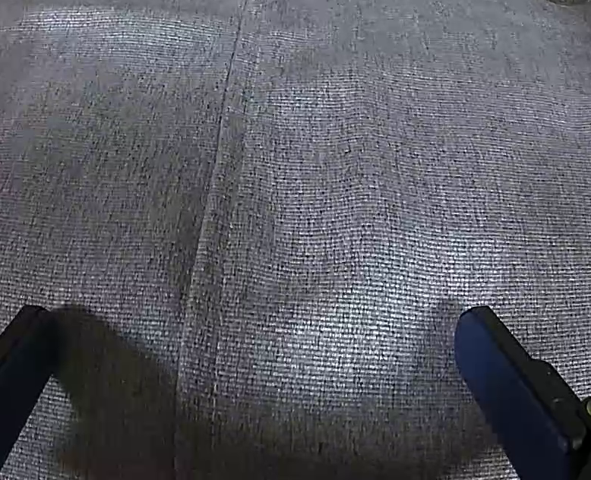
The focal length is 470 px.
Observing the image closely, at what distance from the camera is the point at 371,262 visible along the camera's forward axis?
0.122 m

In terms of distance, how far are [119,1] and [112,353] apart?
136 mm

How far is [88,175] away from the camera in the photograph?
0.126 m

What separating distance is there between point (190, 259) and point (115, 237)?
0.071ft

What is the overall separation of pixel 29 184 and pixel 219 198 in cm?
5.9

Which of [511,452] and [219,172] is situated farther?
[219,172]

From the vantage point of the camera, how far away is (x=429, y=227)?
0.417 ft

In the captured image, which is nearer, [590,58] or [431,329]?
[431,329]

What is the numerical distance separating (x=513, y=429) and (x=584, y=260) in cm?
7.2

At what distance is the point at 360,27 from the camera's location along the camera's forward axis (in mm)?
160

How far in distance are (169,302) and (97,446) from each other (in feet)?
0.135

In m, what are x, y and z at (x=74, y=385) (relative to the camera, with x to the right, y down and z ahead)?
(-0.053, 0.037, 0.102)

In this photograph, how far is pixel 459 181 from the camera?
5.29 inches

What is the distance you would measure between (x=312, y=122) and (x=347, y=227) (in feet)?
0.120

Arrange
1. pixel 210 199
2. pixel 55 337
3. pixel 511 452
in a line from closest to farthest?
pixel 511 452 < pixel 55 337 < pixel 210 199

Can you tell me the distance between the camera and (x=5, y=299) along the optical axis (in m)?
0.108

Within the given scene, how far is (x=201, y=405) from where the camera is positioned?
0.104 m

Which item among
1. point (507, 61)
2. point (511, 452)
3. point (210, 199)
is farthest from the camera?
point (507, 61)

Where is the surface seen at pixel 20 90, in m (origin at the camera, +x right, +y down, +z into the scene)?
(-0.097, -0.051, 0.137)

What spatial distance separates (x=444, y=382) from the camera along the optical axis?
11.0 centimetres

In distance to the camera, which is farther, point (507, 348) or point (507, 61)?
point (507, 61)

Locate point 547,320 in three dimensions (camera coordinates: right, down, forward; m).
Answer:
(0.071, 0.024, 0.117)

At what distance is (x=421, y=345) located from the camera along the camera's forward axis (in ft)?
0.372
